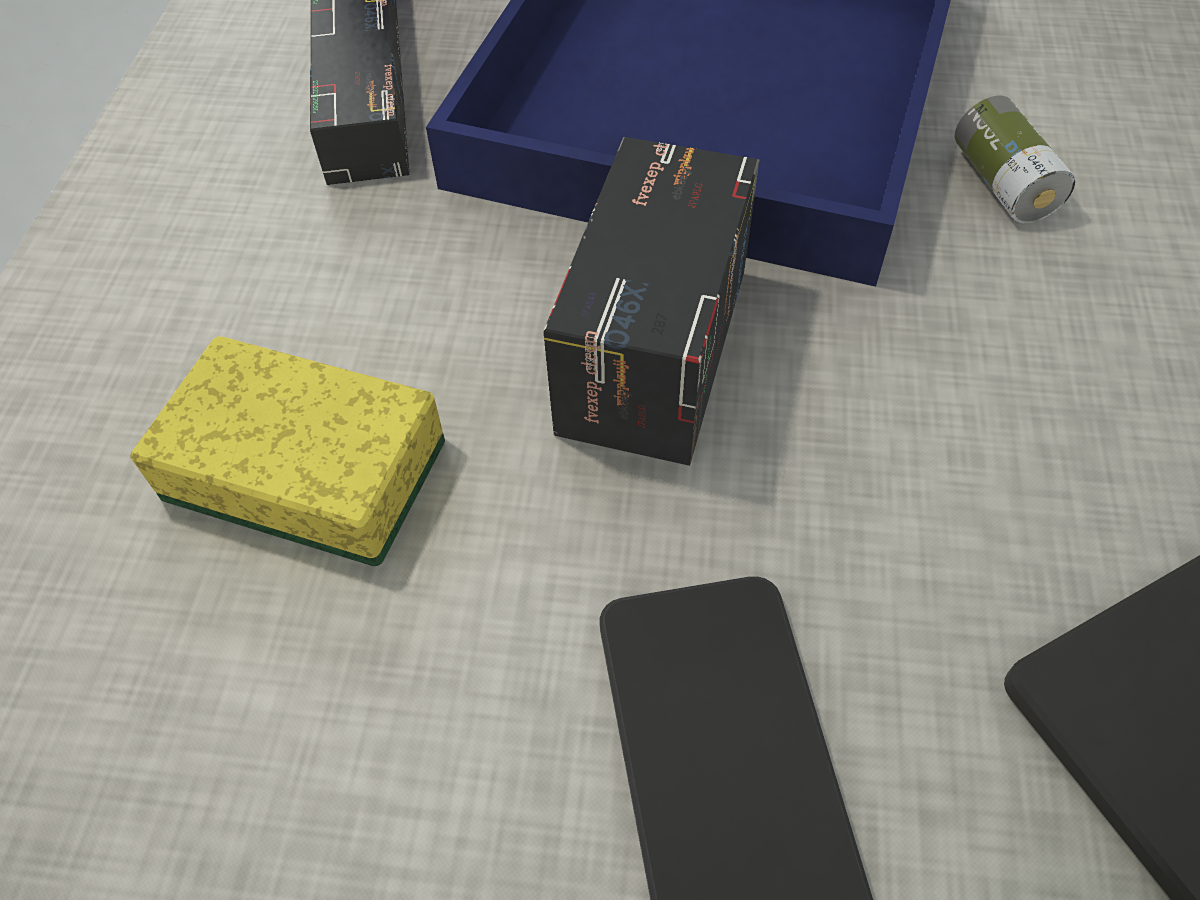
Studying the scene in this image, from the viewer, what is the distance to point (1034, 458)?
1.430 ft

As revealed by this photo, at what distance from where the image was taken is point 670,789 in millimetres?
352

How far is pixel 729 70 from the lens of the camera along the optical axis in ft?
1.928

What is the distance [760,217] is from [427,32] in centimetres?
26.9

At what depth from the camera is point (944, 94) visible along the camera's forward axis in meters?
0.576

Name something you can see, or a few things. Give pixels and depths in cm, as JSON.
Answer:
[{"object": "battery", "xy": [1014, 159], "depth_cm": 50.0}, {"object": "box", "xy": [650, 299], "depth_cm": 39.7}]

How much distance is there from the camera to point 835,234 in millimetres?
476

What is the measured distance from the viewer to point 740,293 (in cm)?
49.3

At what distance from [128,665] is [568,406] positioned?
0.653ft

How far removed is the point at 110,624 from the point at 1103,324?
1.490 ft

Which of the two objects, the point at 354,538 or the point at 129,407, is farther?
the point at 129,407

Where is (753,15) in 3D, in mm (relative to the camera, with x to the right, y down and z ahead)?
(93, -264, 618)

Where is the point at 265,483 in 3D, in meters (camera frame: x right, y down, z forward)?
(-0.130, 0.013, 0.396)

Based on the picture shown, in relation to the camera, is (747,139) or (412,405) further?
(747,139)

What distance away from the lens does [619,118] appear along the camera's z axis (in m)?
0.565

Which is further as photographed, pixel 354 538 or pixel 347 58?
pixel 347 58

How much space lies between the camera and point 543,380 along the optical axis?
1.527 feet

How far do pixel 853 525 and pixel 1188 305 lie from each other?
0.211 m
